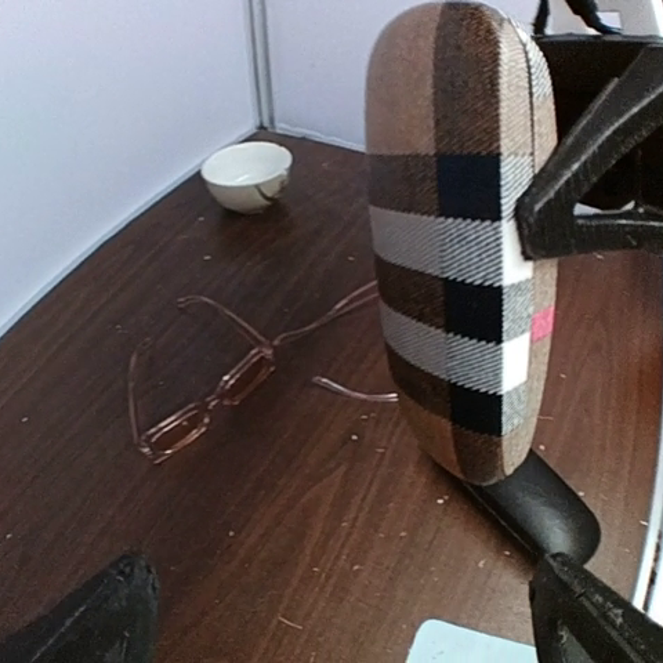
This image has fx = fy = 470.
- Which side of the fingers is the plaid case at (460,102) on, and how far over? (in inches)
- 1.1 inches right
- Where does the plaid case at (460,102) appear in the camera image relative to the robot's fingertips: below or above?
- above
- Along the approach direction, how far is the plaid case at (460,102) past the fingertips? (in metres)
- 0.049 metres
